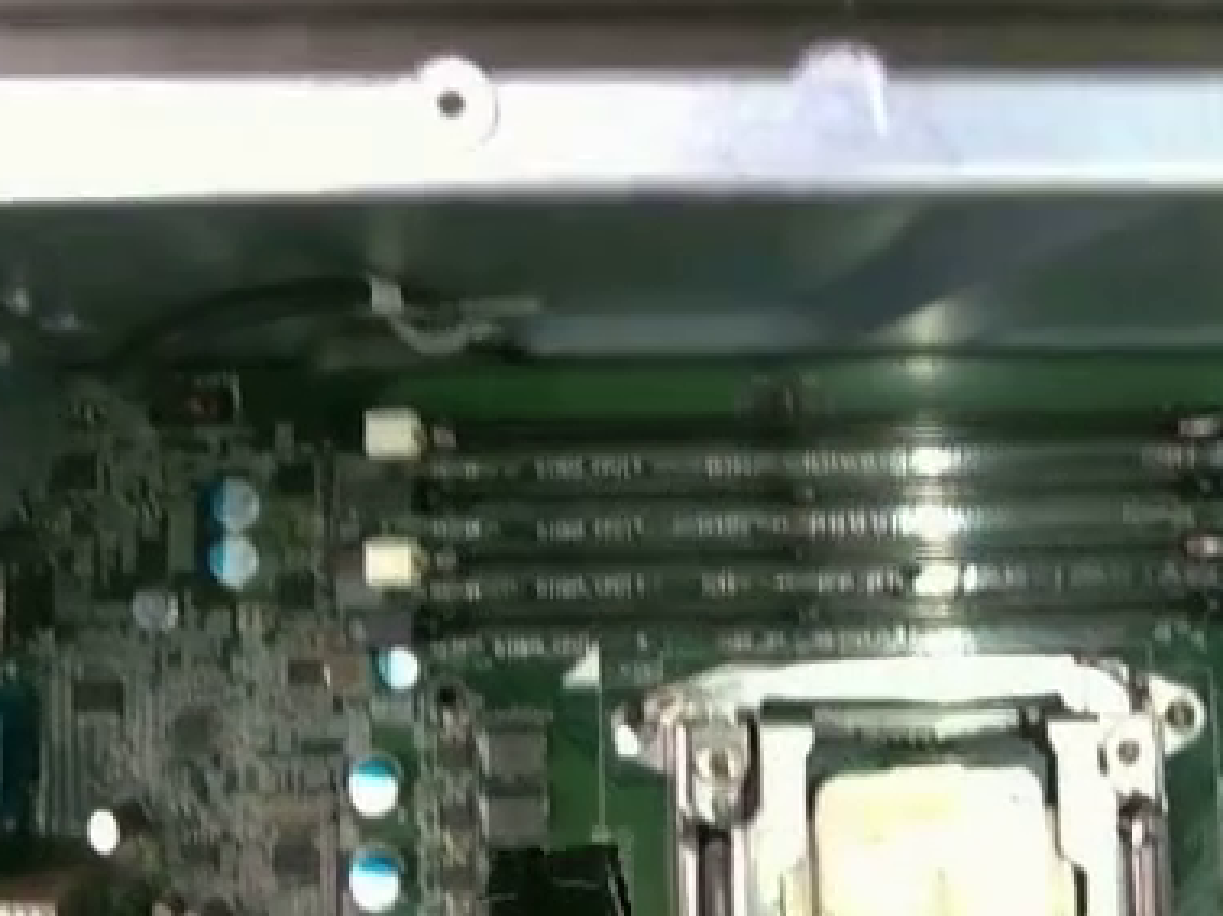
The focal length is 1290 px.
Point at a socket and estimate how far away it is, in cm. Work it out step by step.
Position in the image: (930, 852)
Endpoints: (678, 883), (1170, 868)
Apparent size = sqrt((1170 - 678)^2 + (883 - 868)^2) = 492 px
True size: about 8.4 cm
Distance from the camera = focal length * true size / apparent size = 1290 * 8.4 / 492 = 22.0 cm
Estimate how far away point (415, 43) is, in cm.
7.5
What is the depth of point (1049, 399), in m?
0.227
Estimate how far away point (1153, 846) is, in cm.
21.6
